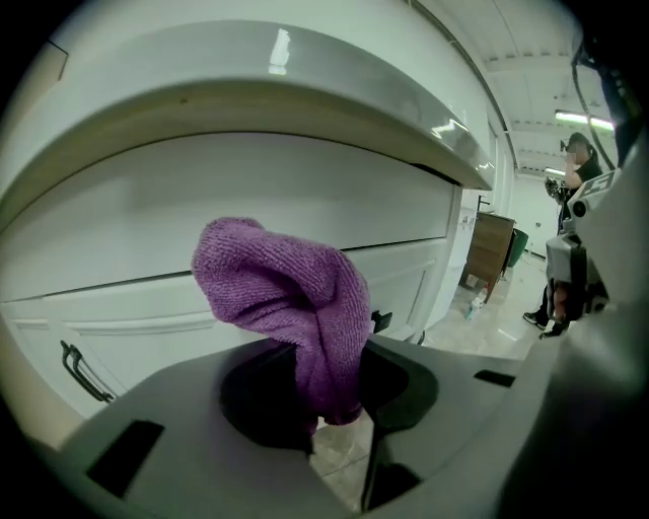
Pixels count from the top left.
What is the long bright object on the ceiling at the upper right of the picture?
a ceiling light
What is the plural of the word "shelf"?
The plural of "shelf" is "shelves".
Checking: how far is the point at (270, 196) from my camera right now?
Roughly 0.101 meters from the viewpoint.
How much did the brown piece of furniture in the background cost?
The photo doesn't show what it cost, so I can't tell.
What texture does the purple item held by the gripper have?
soft and fuzzy, with fine ridges
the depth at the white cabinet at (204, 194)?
0.081 meters from the camera.
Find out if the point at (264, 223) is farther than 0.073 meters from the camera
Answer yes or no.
yes
